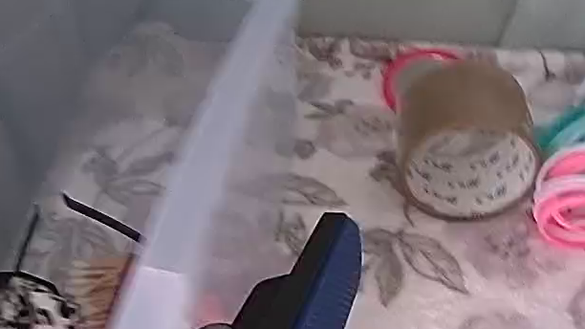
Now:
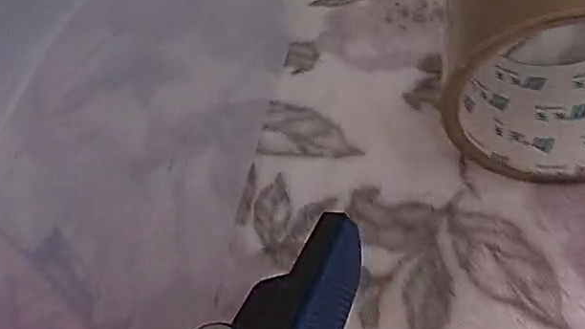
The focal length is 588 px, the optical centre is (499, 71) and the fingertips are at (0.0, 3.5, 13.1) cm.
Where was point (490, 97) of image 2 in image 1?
[421, 173]
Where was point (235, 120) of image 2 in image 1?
[269, 184]
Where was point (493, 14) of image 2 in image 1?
[425, 126]
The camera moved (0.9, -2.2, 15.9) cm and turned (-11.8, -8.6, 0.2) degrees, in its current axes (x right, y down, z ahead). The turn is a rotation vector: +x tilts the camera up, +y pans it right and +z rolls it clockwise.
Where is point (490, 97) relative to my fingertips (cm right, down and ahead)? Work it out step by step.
Same point in image 1: (421, 173)
Lens distortion: small
Without the rotation = (421, 173) rotated by (11.8, 8.6, -0.2) degrees = (511, 50)
Disparity in y = 50 - 97 = -47 px
Pixels from centre = 50 - 71 = -21 px
Depth = (focal length × move down - pixels from centre × move ahead) / disparity = (588 × (-2.2) - (-21) × 15.9) / (-47) = (-1293.6 - (-333.9)) / (-47) = -959.7 / (-47) = 20.4 cm
Right of the camera = (x - centre x) × depth / focal length = (490 - 499) × 20.4 / 588 = -0.3 cm
Down from the camera = (y - centre y) × depth / focal length = (97 - 71) × 20.4 / 588 = 0.9 cm
Offset = (right, down, depth) - fingertips = (-0.3, 0.9, 20.4) - (0.0, 3.5, 13.1) = (-0.3, -2.6, 7.3) cm
Between the fingers? no
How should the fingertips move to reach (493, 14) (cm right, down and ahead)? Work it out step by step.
Same point in image 1: (425, 126)
Lens distortion: too large to triangulate
Estimated depth ≈ 15.6 cm
Right of the camera = (x - centre x) × depth / focal length = (493 - 499) × 15.6 / 588 = -0.2 cm
Down from the camera = (y - centre y) × depth / focal length = (14 - 71) × 15.6 / 588 = -1.5 cm
Offset = (right, down, depth) - fingertips = (-0.2, -1.5, 15.6) - (0.0, 3.5, 13.1) = (-0.2, -5.0, 2.5) cm
Between the fingers? no
